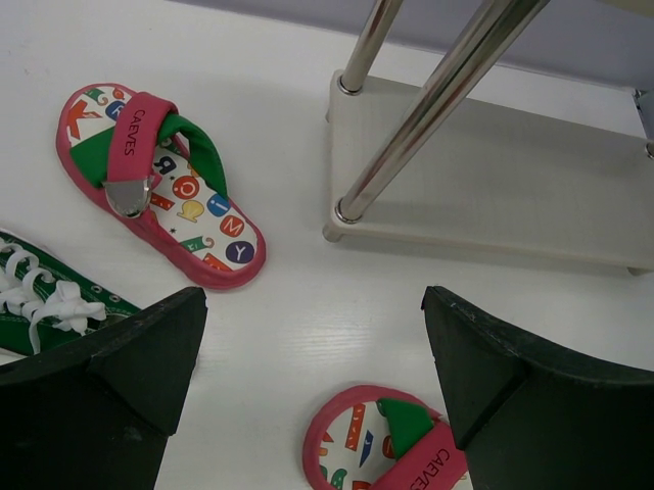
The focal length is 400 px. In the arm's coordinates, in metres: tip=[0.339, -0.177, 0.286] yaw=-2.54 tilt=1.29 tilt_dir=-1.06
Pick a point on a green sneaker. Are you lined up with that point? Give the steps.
Green sneaker: pixel (51, 305)
Spot straight below the gripper: (246, 367)
Error right in the picture ≈ -0.152 m
Error up in the picture ≈ 0.031 m
Picture right, in the arm's axes = (cos(yaw), sin(yaw)) = (cos(-2.54), sin(-2.54)) = (-0.824, -0.566)
Picture up, in the arm's axes = (-sin(yaw), cos(yaw)) = (0.566, -0.824)
Move = error right · picture right + error up · picture up = -0.152 · (-0.824, -0.566) + 0.031 · (0.566, -0.824) = (0.143, 0.060) m
Goal = tip + move = (0.339, -0.177) + (0.143, 0.060) = (0.482, -0.117) m
Distance to move = √(0.143² + 0.060²) = 0.155 m
Lined up (within 0.02 m)? 0.155 ≥ 0.02, so no
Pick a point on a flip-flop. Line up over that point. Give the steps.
Flip-flop: pixel (121, 150)
Spot straight below the gripper: (246, 367)
Error right in the picture ≈ -0.130 m
Error up in the picture ≈ 0.174 m
Picture right, in the arm's axes = (cos(yaw), sin(yaw)) = (cos(-2.54), sin(-2.54)) = (-0.824, -0.566)
Picture up, in the arm's axes = (-sin(yaw), cos(yaw)) = (0.566, -0.824)
Move = error right · picture right + error up · picture up = -0.130 · (-0.824, -0.566) + 0.174 · (0.566, -0.824) = (0.206, -0.070) m
Goal = tip + move = (0.339, -0.177) + (0.206, -0.070) = (0.545, -0.247) m
Distance to move = √(0.206² + (-0.070)²) = 0.218 m
Lined up already (within 0.02 m)? 0.218 ≥ 0.02, so no
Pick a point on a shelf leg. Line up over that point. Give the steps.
Shelf leg: pixel (498, 22)
Spot straight below the gripper: (246, 367)
Error right in the picture ≈ 0.080 m
Error up in the picture ≈ 0.128 m
Picture right, in the arm's axes = (cos(yaw), sin(yaw)) = (cos(-2.54), sin(-2.54)) = (-0.824, -0.566)
Picture up, in the arm's axes = (-sin(yaw), cos(yaw)) = (0.566, -0.824)
Move = error right · picture right + error up · picture up = 0.080 · (-0.824, -0.566) + 0.128 · (0.566, -0.824) = (0.007, -0.151) m
Goal = tip + move = (0.339, -0.177) + (0.007, -0.151) = (0.346, -0.328) m
Distance to move = √(0.007² + (-0.151)²) = 0.151 m
Lined up already (within 0.02 m)? 0.151 ≥ 0.02, so no
